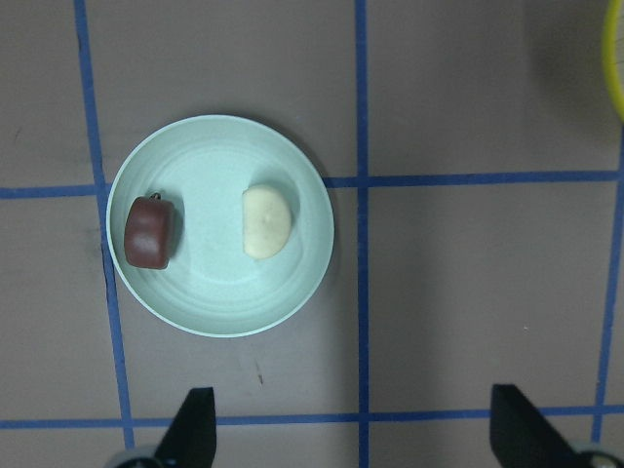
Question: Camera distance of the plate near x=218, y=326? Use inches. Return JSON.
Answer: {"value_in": 16.7}

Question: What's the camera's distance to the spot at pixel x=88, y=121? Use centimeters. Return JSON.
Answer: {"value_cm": 40.8}

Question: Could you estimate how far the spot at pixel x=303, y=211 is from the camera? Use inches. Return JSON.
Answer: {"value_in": 16.5}

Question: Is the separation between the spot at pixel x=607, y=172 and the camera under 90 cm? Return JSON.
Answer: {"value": true}

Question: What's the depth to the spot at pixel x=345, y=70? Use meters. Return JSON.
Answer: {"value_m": 0.401}

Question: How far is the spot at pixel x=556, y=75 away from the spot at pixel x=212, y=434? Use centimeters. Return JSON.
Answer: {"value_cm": 41.4}

